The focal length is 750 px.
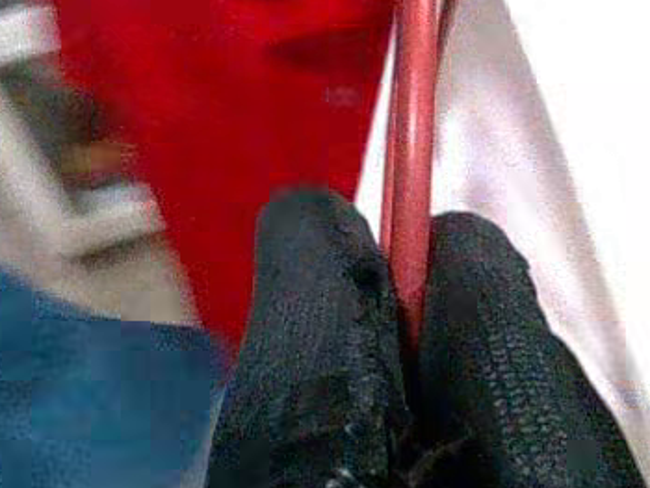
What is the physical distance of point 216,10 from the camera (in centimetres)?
40.8

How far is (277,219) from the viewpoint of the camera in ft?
0.28

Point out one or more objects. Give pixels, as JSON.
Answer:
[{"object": "red hanger", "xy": [426, 82]}]

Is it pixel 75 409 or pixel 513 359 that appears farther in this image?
pixel 75 409

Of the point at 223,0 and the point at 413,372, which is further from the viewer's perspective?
the point at 223,0

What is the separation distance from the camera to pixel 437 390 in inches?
2.66

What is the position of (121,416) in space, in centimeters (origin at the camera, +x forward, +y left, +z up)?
(44.1, 11.7, -9.8)

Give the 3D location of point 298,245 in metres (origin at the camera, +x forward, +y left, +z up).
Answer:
(0.078, 0.003, 0.000)

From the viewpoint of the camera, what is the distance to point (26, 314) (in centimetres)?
40.3

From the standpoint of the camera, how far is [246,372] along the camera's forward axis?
0.221 feet

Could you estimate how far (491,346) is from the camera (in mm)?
67

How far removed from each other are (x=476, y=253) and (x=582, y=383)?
0.02 meters

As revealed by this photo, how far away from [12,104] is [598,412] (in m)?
1.13

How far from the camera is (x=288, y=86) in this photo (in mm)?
431

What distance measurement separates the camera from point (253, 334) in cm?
7.1

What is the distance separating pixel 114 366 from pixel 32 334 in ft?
0.18

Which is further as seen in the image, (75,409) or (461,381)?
(75,409)

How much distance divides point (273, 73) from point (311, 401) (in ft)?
1.26
